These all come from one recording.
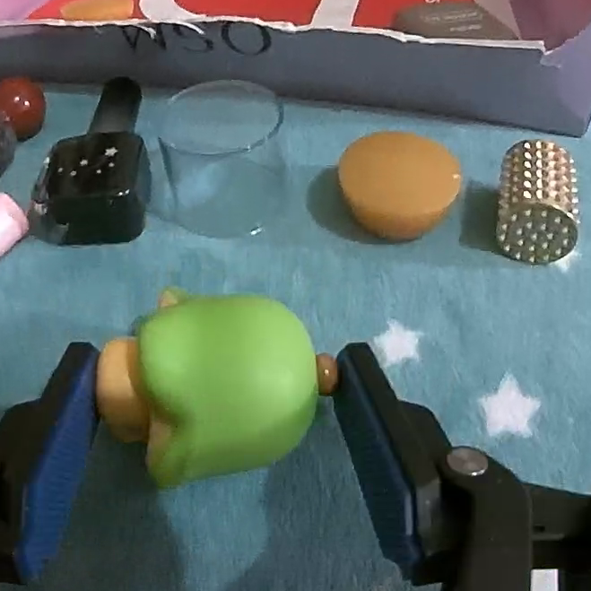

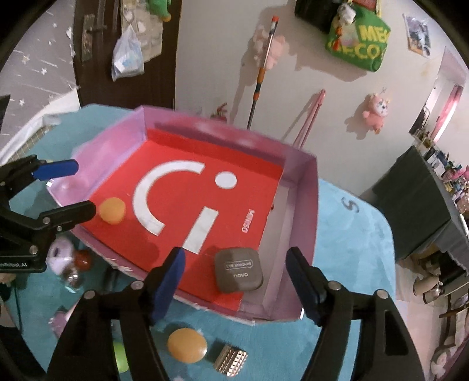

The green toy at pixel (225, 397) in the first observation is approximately 3.9 cm in width.
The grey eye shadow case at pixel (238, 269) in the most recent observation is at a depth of 17.4 cm.
